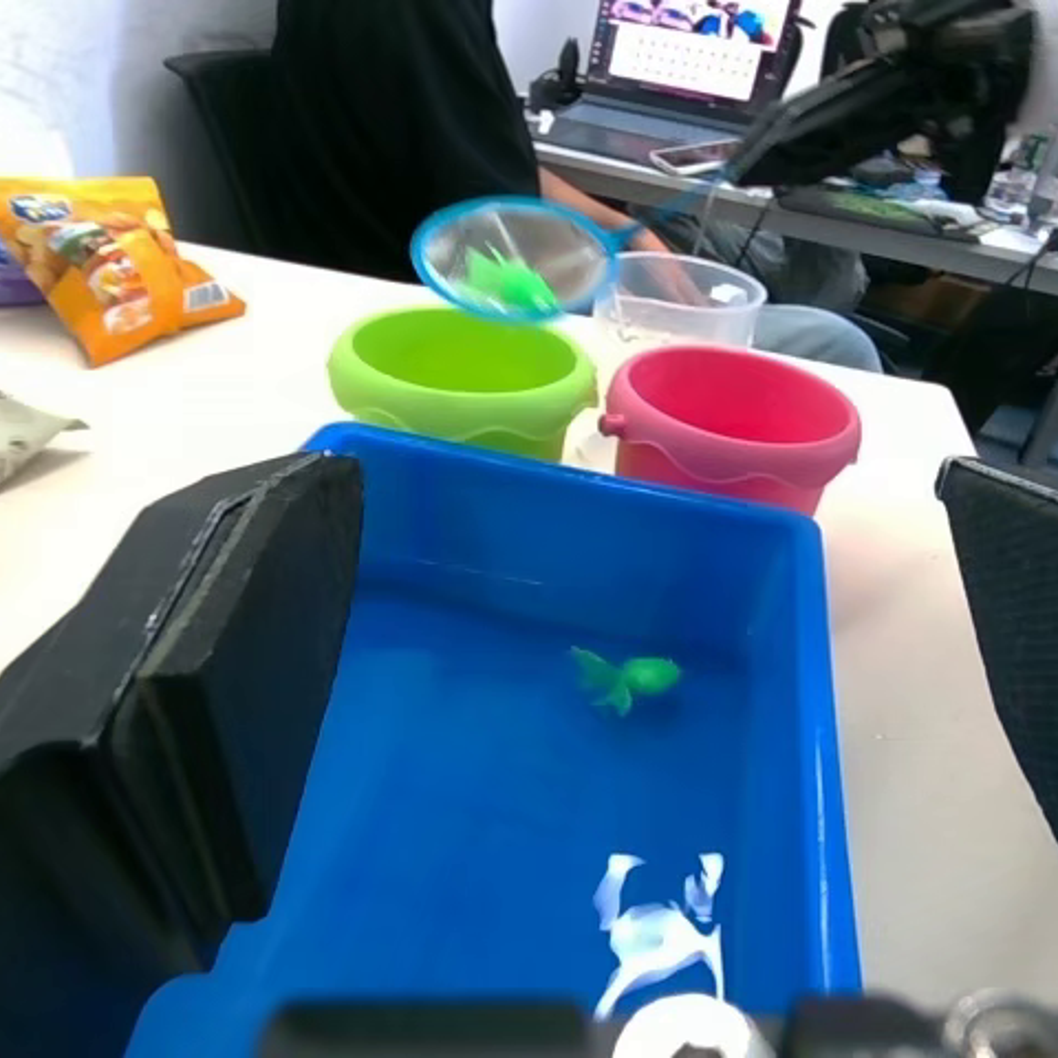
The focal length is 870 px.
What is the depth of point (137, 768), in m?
0.057
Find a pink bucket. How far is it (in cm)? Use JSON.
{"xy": [706, 408], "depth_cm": 43.5}
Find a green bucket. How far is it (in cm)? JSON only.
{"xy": [422, 353], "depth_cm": 42.0}
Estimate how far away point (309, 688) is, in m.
0.080
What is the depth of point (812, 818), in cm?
21.7
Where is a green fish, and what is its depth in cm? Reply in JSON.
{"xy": [642, 673], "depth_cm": 33.0}
